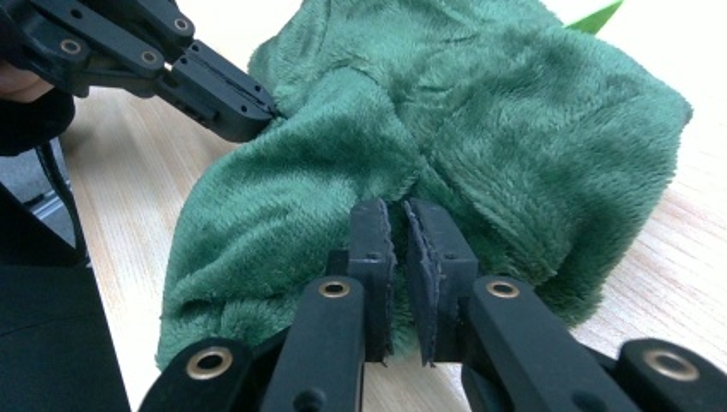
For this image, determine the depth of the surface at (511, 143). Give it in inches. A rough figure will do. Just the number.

4

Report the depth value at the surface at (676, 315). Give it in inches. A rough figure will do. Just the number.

5

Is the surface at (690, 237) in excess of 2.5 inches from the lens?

Yes.

